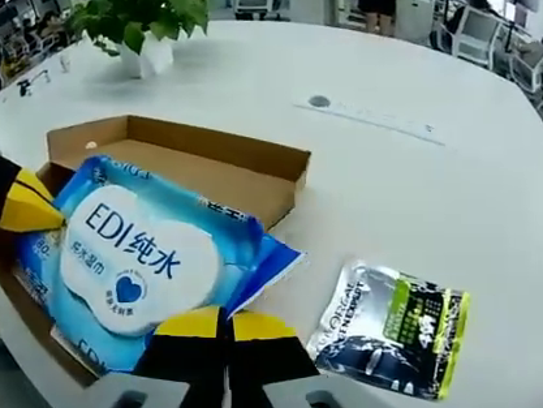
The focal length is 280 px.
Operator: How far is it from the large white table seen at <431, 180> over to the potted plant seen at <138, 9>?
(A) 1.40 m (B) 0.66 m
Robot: B
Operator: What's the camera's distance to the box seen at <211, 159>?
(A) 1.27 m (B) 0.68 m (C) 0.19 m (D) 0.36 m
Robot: D
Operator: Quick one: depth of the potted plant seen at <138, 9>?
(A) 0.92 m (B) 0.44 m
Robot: B
